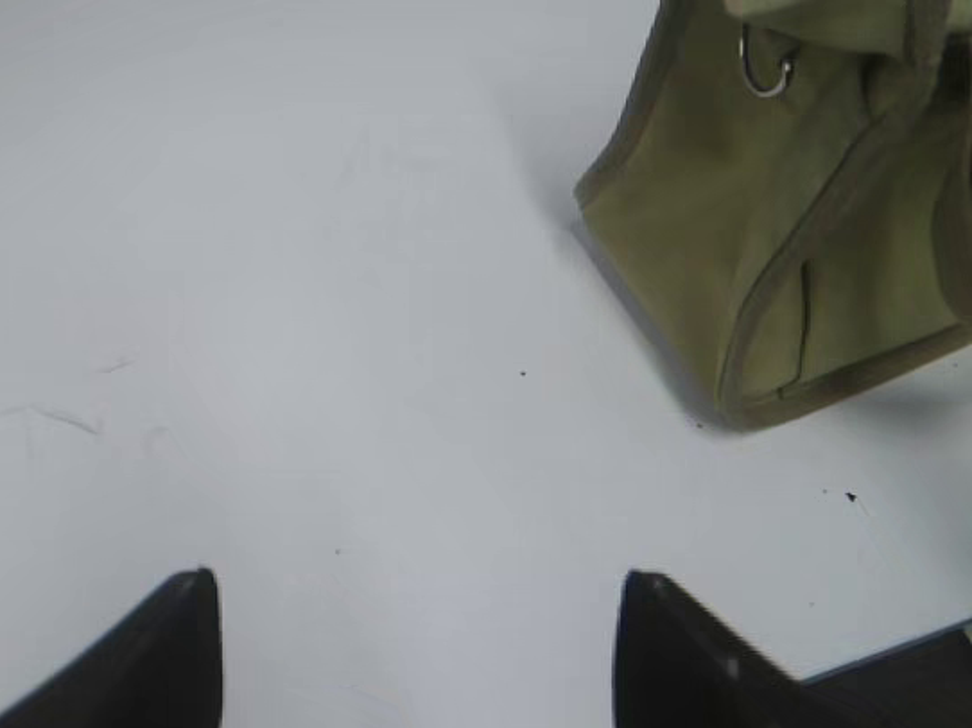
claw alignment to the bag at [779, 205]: right 14 cm; up 2 cm
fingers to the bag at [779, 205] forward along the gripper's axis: 24 cm
